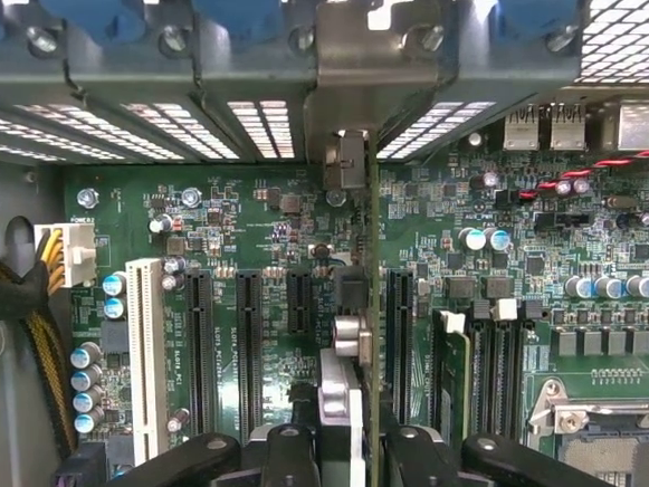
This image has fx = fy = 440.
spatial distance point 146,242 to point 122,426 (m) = 0.078
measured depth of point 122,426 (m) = 0.180
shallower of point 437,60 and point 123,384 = point 437,60
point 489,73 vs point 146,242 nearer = point 489,73
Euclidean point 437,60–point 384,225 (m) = 0.111
